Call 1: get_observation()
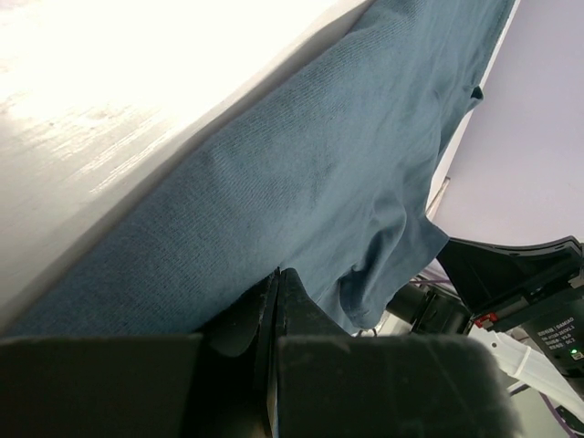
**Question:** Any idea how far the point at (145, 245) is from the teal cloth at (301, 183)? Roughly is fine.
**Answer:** 6 cm

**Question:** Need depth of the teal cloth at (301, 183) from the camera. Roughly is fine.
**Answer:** 12 cm

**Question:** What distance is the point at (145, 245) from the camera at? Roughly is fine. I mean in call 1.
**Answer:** 8 cm

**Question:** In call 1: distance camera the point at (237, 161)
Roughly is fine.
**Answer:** 9 cm

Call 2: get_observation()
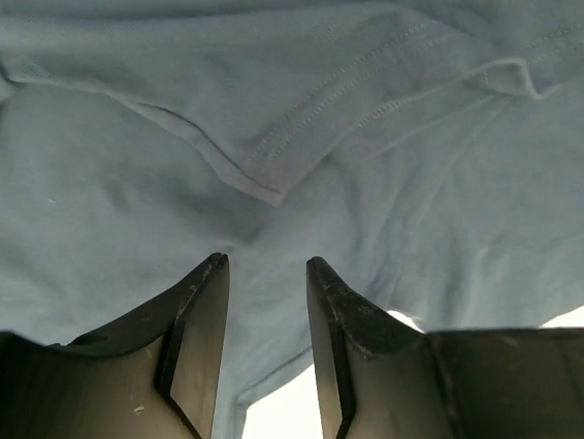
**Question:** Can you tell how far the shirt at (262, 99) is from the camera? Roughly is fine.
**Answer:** 15 cm

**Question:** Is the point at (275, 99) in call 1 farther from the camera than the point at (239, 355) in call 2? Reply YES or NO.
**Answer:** NO

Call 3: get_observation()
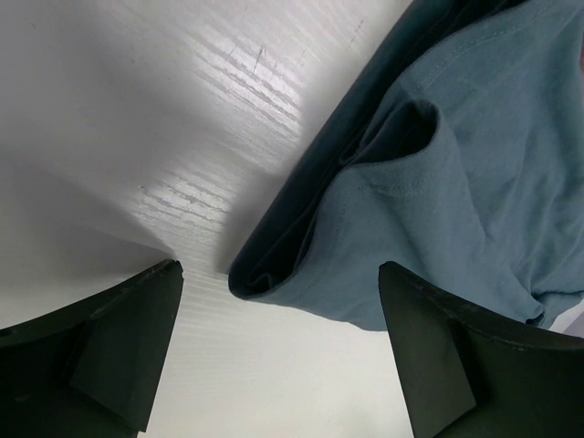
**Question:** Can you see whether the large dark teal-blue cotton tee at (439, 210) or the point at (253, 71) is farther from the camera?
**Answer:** the large dark teal-blue cotton tee at (439, 210)

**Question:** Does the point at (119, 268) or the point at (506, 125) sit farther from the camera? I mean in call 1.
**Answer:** the point at (506, 125)

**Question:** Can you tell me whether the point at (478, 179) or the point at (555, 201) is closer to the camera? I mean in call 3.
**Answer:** the point at (478, 179)

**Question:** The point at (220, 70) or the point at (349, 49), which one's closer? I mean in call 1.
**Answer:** the point at (220, 70)

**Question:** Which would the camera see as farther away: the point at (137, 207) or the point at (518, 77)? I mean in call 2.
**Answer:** the point at (137, 207)

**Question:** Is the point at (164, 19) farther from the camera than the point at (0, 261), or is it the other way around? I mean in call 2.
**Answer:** the point at (0, 261)

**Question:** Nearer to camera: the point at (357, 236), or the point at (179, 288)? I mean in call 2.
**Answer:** the point at (179, 288)

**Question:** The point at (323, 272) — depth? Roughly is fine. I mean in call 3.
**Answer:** 16 cm

